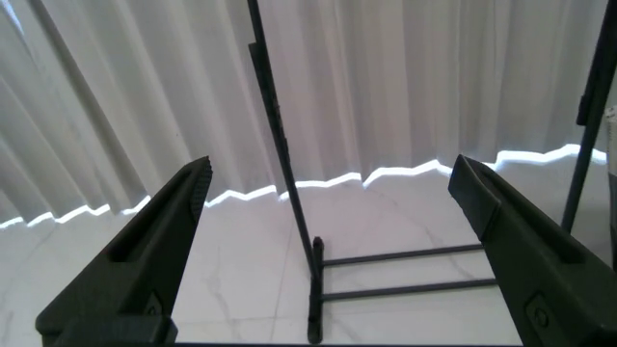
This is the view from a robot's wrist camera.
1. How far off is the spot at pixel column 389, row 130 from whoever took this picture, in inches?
54.3in.
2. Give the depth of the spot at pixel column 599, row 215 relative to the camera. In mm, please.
1044mm.
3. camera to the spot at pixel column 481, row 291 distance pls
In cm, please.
88.6cm.
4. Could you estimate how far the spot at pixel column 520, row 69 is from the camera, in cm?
121.1cm.
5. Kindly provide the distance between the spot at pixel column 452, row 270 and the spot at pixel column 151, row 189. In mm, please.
1402mm.
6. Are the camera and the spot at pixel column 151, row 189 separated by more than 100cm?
Yes.
